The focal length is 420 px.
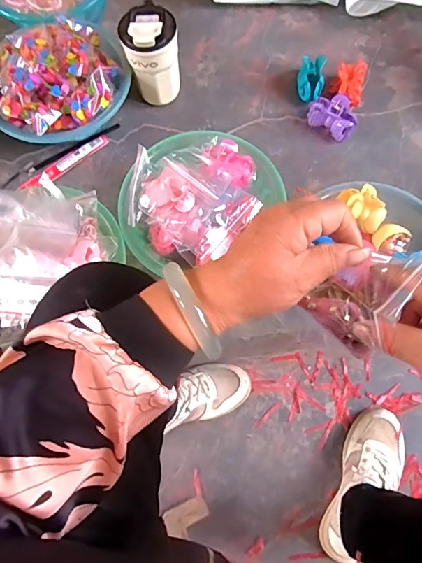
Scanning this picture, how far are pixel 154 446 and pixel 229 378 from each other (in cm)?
33.7

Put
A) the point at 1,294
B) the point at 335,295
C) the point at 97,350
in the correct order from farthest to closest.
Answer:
1. the point at 1,294
2. the point at 335,295
3. the point at 97,350

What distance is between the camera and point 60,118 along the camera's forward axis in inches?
25.74

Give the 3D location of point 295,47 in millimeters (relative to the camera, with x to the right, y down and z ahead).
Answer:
(159, -437, 780)

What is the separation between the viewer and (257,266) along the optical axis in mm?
268

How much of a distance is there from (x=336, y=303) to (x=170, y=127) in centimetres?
53.0

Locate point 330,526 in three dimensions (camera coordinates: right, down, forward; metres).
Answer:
(0.190, 0.389, 0.665)

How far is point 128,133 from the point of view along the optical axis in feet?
2.38

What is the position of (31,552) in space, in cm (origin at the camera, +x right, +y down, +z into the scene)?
(-10.7, 16.1, 25.0)

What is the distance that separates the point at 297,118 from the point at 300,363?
0.44 m

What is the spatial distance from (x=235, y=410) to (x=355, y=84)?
60.8 centimetres

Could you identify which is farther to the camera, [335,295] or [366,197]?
[366,197]

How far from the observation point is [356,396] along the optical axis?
30.11 inches

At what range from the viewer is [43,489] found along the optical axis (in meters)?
0.26

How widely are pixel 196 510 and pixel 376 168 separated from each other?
648mm

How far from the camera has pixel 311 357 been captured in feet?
2.58

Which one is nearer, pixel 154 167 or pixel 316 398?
pixel 154 167

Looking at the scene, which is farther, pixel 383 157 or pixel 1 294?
pixel 383 157

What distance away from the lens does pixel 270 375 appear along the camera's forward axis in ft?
2.56

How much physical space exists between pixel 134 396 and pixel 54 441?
0.06m

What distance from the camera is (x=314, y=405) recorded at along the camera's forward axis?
764 mm

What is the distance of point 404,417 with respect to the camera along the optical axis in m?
0.74

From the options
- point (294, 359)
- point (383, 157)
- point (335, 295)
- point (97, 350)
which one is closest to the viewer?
point (97, 350)
